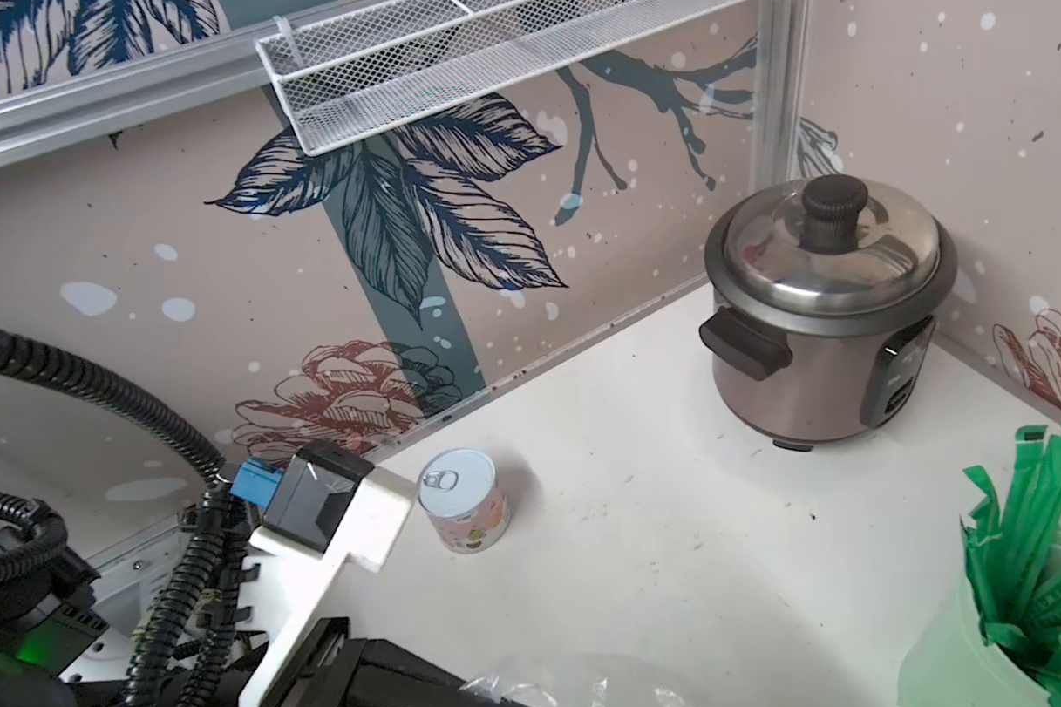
Give me the depth of the white lid at 456,481. Use cm. Just the number.
=> 55
Please work out how wide the white lid at 456,481 is. Use cm. Just the number.
=> 7
